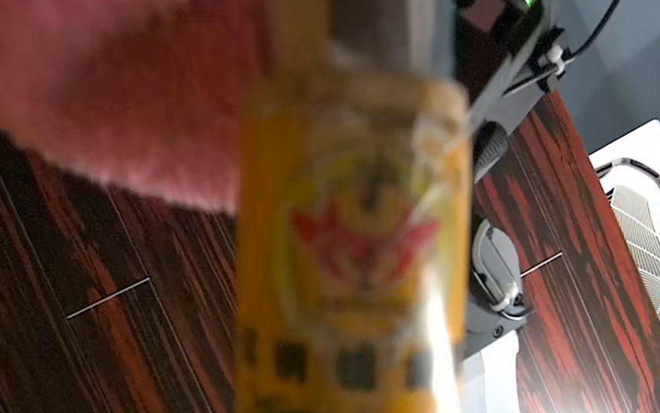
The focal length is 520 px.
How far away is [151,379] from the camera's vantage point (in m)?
0.647

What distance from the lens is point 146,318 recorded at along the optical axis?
66.4 centimetres

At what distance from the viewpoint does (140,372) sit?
0.647 m

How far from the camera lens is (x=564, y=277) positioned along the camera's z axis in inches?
30.97

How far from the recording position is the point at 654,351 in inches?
30.84

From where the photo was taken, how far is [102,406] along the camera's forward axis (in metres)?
0.628

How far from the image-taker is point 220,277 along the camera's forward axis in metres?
0.695

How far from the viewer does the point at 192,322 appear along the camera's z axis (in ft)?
2.210

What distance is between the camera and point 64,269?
2.170 feet
